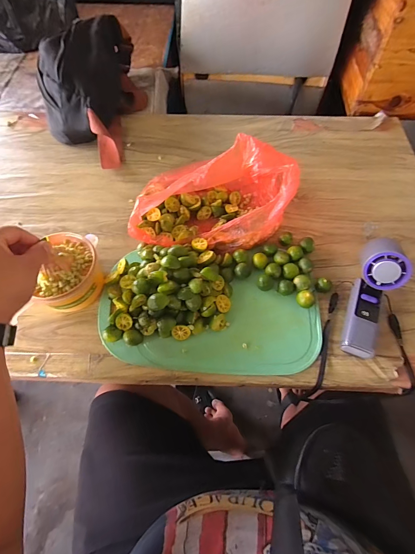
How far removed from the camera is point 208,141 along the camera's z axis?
637 millimetres

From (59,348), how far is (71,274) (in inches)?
4.30

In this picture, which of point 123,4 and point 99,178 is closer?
point 99,178

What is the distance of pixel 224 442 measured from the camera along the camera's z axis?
2.641ft

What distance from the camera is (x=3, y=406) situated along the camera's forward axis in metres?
0.313

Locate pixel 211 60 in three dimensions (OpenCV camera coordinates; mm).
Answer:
(11, -557, 767)

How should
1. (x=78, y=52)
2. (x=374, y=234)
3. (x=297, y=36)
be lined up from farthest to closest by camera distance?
(x=297, y=36)
(x=78, y=52)
(x=374, y=234)

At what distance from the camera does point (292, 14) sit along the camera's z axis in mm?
675

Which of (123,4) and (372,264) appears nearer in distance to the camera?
(372,264)

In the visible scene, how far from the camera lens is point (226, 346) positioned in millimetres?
426

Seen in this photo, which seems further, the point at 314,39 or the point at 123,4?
the point at 123,4

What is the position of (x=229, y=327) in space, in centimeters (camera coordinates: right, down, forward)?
(3.2, 7.3, 43.6)

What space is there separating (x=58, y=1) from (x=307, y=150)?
77.2 centimetres

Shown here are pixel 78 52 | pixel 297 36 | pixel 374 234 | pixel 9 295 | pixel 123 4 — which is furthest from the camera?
pixel 123 4

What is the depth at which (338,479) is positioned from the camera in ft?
1.176

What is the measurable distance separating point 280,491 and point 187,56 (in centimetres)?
91.6

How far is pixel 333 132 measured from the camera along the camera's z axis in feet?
2.159

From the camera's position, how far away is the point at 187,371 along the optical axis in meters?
0.411

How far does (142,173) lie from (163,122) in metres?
0.180

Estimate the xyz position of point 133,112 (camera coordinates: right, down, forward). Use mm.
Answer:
(-176, -388, 705)

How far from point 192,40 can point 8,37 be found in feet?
1.656

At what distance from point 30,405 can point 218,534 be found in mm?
1040

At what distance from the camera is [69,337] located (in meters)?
0.436
